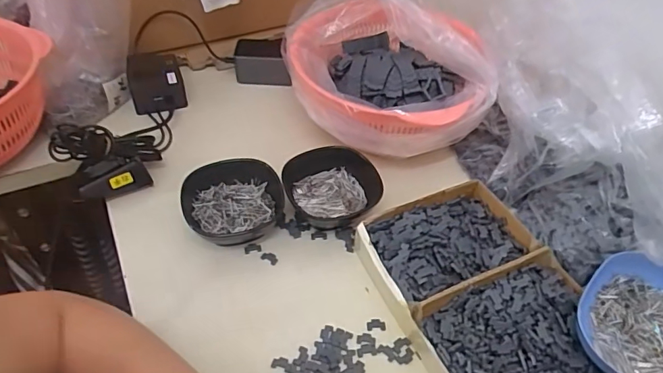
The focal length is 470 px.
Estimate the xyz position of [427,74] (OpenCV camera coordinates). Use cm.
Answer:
(12.1, -14.2, 59.9)

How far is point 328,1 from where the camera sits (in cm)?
65.5

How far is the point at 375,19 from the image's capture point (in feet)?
2.168

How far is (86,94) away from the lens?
2.072 ft

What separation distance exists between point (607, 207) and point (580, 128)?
0.100 m

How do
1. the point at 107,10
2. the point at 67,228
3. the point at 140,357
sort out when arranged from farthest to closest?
the point at 67,228 → the point at 107,10 → the point at 140,357

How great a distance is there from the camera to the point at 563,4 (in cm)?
55.0

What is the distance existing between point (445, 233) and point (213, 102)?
39.6cm

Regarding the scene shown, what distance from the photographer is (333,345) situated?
45.1 centimetres

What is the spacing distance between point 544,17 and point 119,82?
55.2cm

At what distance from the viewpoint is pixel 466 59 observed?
593mm

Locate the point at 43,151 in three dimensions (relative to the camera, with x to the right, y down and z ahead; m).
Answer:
(-0.361, -0.044, 0.592)

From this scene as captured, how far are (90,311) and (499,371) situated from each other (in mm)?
344

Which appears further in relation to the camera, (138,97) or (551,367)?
(138,97)

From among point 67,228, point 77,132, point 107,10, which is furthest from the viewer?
point 67,228

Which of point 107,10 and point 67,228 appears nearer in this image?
point 107,10

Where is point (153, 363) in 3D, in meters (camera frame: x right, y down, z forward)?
(-0.134, 0.133, 0.355)

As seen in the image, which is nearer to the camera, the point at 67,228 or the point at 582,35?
the point at 582,35

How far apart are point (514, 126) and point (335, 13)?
286mm

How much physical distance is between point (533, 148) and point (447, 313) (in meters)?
0.246

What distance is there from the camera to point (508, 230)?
1.715 ft

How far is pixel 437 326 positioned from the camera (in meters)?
0.431

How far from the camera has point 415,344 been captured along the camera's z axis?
45.8 centimetres
